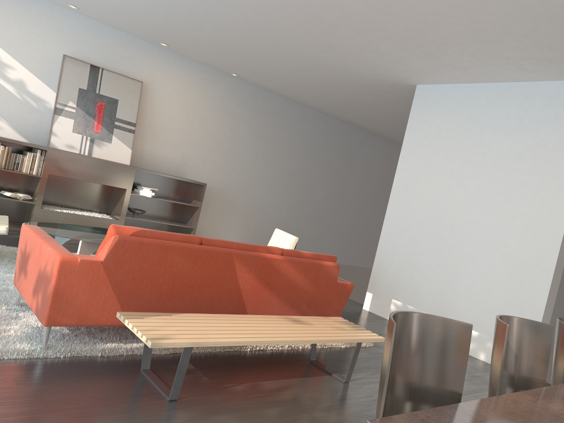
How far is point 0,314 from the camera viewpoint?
335 centimetres

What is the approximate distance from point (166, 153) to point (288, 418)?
6.16 meters

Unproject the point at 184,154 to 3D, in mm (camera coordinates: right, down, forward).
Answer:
(-1691, -917, 8496)

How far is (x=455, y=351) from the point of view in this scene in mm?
1796

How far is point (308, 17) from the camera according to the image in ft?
16.8

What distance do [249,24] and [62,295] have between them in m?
4.07

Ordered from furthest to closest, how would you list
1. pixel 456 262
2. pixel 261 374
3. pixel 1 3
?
1. pixel 1 3
2. pixel 456 262
3. pixel 261 374

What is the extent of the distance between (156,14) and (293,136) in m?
4.26

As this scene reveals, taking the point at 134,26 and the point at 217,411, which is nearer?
the point at 217,411

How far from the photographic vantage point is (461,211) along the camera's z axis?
585 cm

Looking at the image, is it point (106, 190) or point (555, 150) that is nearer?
point (555, 150)

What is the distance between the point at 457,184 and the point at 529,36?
203cm

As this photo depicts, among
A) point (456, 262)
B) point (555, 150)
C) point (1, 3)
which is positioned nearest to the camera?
point (555, 150)

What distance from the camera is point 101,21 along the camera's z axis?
7.20 m

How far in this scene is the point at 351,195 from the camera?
11.3 meters

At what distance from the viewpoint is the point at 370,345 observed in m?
4.90

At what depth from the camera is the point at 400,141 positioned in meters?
11.6

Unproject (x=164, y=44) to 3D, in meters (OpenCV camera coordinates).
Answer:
(-1.84, -2.55, 7.68)

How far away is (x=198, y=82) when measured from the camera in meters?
8.43

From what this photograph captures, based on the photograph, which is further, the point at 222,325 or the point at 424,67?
the point at 424,67

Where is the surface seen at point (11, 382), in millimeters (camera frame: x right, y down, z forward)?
(-1401, 909, 2532)

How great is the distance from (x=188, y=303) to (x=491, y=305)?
359 cm

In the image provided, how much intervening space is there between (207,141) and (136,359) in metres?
5.96
